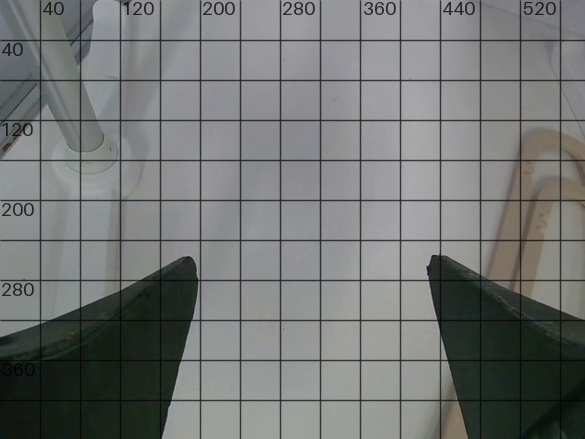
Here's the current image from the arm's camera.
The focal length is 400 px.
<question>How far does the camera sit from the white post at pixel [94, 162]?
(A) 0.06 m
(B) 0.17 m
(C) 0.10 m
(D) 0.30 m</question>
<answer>(D) 0.30 m</answer>
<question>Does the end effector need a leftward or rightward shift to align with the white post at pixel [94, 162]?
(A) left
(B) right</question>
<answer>(A) left</answer>
